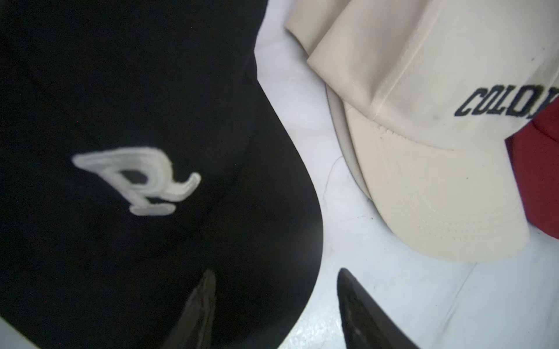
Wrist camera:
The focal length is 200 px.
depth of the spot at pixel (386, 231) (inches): 6
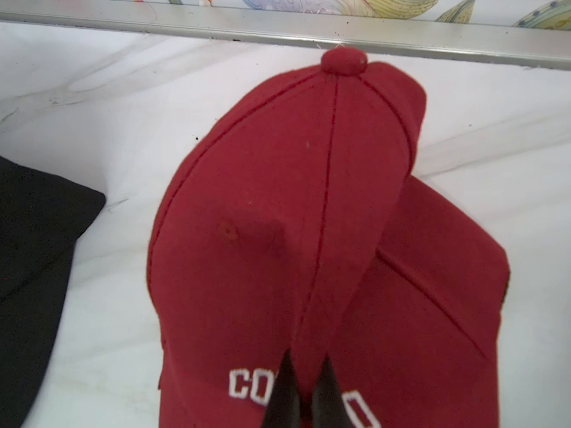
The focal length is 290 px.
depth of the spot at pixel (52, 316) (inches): 7
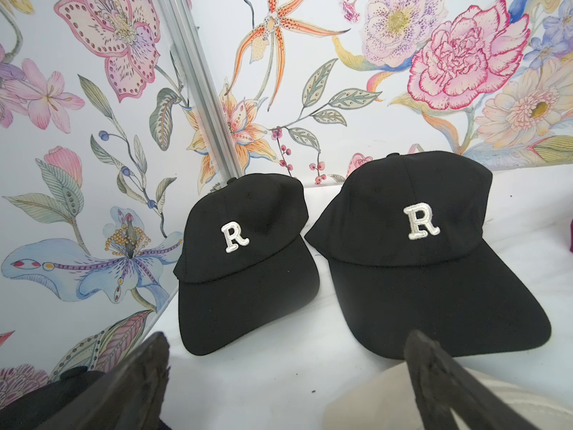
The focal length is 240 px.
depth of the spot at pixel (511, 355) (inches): 7
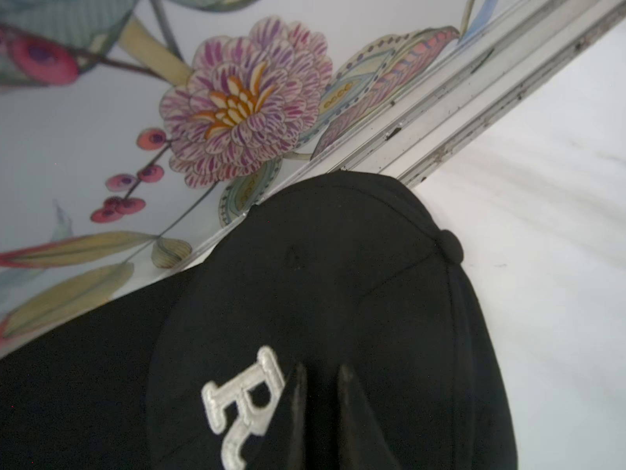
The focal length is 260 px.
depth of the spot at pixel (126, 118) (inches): 4
